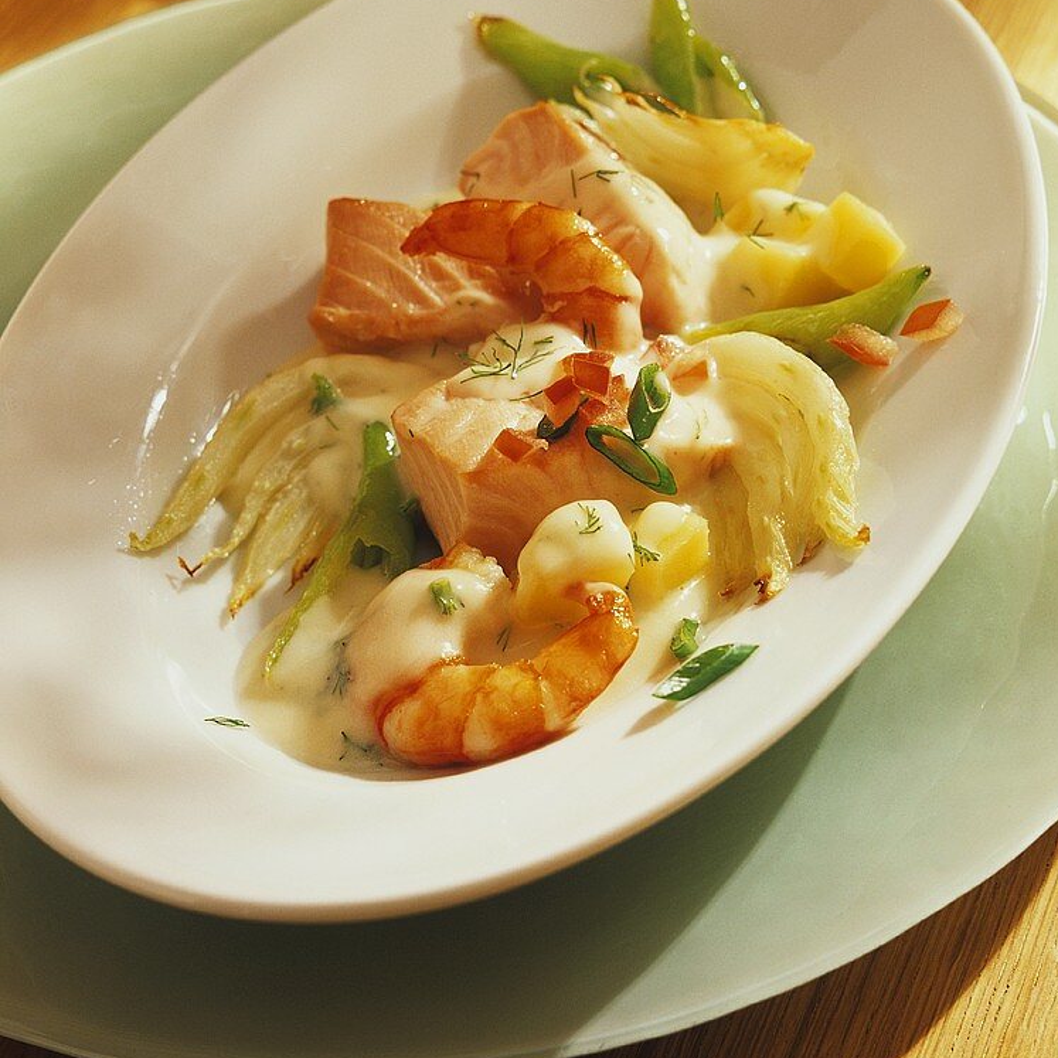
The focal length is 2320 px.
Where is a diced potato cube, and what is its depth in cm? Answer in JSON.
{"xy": [572, 560], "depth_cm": 47.3}
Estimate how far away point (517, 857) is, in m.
0.413
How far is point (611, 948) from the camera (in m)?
0.431
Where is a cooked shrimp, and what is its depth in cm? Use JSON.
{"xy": [506, 693], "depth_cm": 45.2}
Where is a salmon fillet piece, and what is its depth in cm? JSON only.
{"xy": [499, 475], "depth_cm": 49.4}
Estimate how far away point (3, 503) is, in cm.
50.2
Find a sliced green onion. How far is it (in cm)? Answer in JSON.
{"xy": [703, 670], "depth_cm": 45.2}
